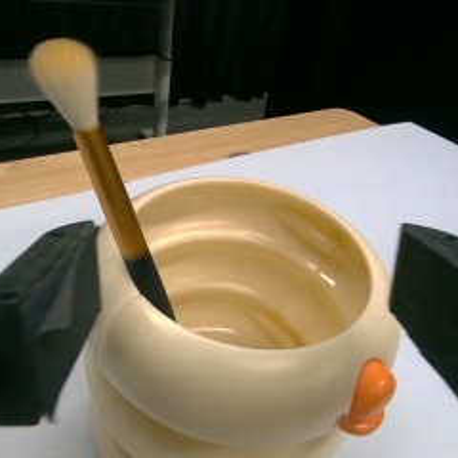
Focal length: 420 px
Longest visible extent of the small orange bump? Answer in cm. around 2 centimeters
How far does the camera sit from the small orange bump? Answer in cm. I'd say 10 centimeters.
